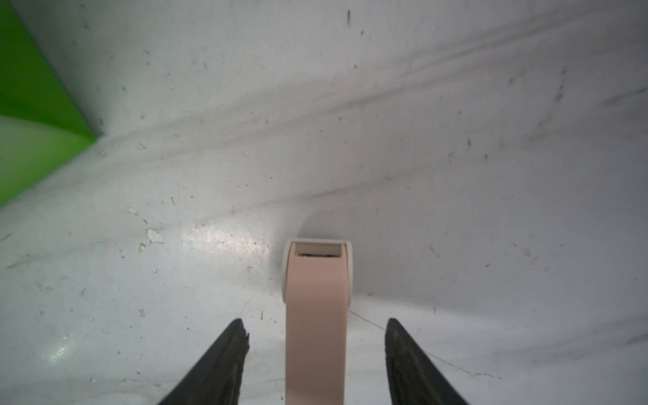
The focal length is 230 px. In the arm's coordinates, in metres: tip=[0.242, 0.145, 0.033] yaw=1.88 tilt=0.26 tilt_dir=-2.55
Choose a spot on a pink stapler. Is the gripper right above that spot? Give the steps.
Pink stapler: pixel (317, 277)
Where the gripper would land: (316, 331)
Gap right in the picture: about 0.001 m
Gap up in the picture: about 0.023 m
Picture right, in the arm's axes = (cos(yaw), sin(yaw)) = (cos(1.88), sin(1.88)) = (-0.304, 0.953)
Picture up, in the arm's axes = (-sin(yaw), cos(yaw)) = (-0.953, -0.304)
Move = gap right * picture right + gap up * picture up = 0.001 * (-0.304, 0.953) + 0.023 * (-0.953, -0.304) = (-0.022, -0.006) m
Goal = tip + move = (0.242, 0.145) + (-0.022, -0.006) = (0.220, 0.139) m
Distance to move = sqrt((-0.022)^2 + (-0.006)^2) = 0.023 m
Lined up (within 0.02 m)? 0.023 >= 0.02, so no
